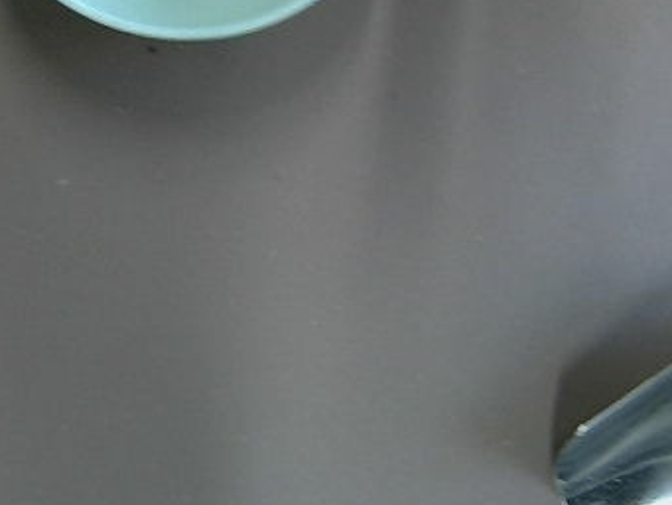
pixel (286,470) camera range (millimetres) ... 335
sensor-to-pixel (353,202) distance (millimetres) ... 327
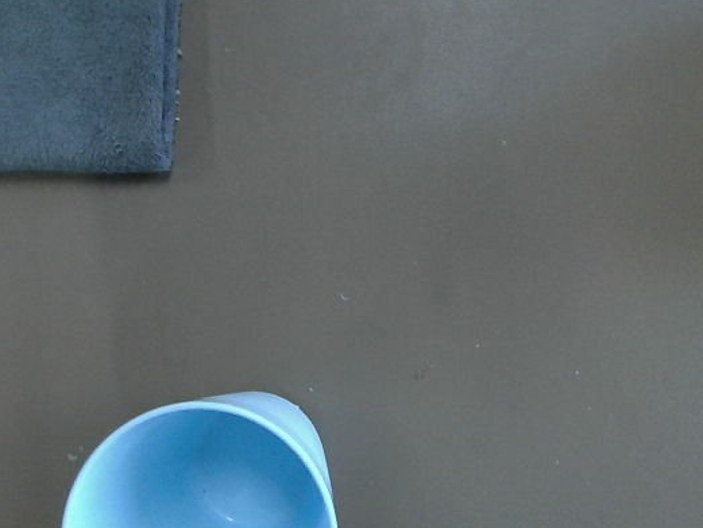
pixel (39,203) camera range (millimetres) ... 264
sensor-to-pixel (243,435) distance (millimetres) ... 255
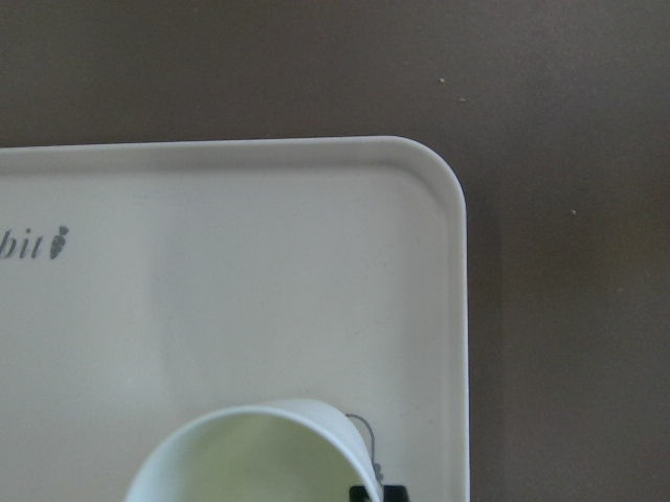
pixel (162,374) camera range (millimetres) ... 228
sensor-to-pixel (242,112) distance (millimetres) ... 235
